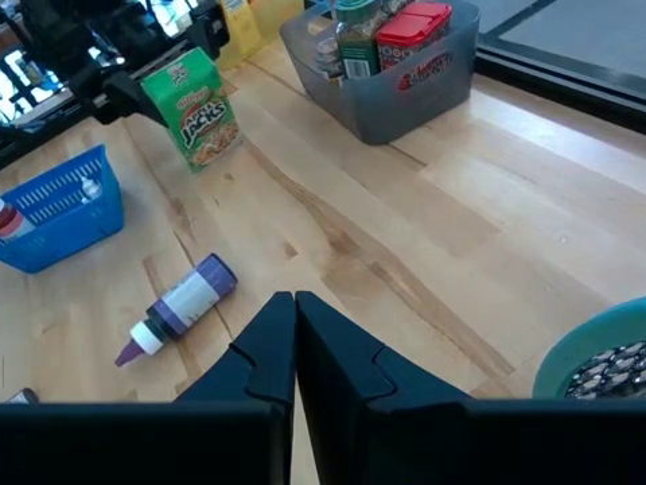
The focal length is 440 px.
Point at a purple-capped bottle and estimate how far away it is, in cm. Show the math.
Position in the image: (206, 284)
Endpoints: (116, 364), (226, 267)
Apparent span = √((226 − 116)² + (364 − 267)²) = 147 px
Real span ≈ 12.0 cm
Distance from the camera = focal length × real span ÷ apparent span = 440 × 12.0 ÷ 147 = 35.9 cm
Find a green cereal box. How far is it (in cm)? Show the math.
Position in the image: (183, 88)
Endpoints: (170, 62), (224, 152)
Apparent span = √((224 − 170)² + (152 − 62)²) = 105 px
Real span ≈ 11.8 cm
Distance from the camera = focal length × real span ÷ apparent span = 440 × 11.8 ÷ 105 = 49.4 cm
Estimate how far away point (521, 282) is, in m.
0.300
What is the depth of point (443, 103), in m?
0.424
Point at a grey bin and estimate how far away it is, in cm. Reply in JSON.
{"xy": [380, 112], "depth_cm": 40.6}
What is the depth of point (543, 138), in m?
0.374
